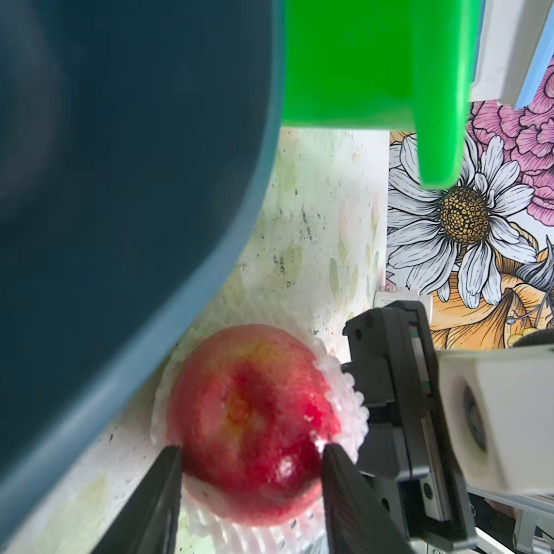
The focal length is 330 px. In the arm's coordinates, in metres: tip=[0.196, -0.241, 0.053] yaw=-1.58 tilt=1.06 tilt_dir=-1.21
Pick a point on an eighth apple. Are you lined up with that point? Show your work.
Eighth apple: at (249, 403)
Going straight down, the gripper lands at: (255, 465)
Error right in the picture ≈ 0.006 m
Error up in the picture ≈ 0.013 m
Picture right, in the arm's axes = (cos(yaw), sin(yaw)) = (cos(-1.58), sin(-1.58)) = (-0.009, -1.000)
Picture up, in the arm's axes = (-sin(yaw), cos(yaw)) = (1.000, -0.009)
Move = error right * picture right + error up * picture up = 0.006 * (-0.009, -1.000) + 0.013 * (1.000, -0.009) = (0.013, -0.006) m
New position = tip + move = (0.196, -0.241) + (0.013, -0.006) = (0.209, -0.247) m
Distance to move = sqrt(0.013^2 + (-0.006)^2) = 0.014 m
Lined up (within 0.02 m)? 0.014 < 0.02, so yes
